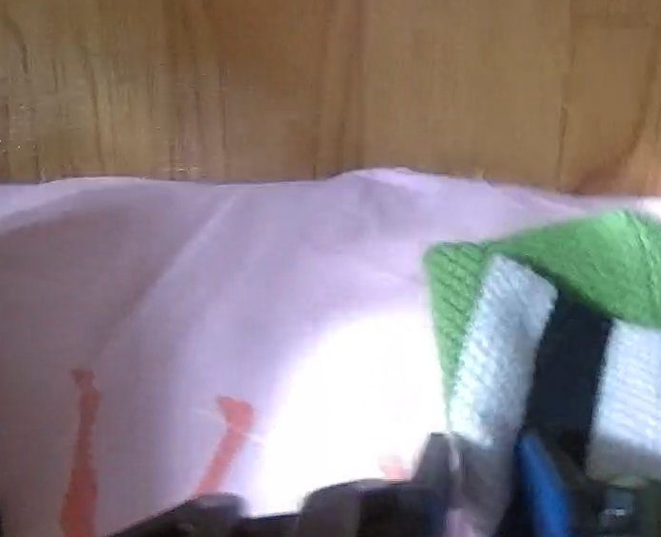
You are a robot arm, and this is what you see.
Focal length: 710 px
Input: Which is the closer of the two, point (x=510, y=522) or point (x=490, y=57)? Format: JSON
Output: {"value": "point (x=510, y=522)"}
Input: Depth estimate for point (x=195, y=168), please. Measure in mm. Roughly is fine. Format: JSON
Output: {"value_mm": 349}
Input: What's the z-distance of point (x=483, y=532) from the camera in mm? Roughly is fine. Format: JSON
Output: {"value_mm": 146}
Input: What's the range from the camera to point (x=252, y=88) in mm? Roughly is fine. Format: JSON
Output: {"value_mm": 327}
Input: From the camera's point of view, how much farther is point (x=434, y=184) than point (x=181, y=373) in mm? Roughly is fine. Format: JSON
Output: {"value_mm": 93}
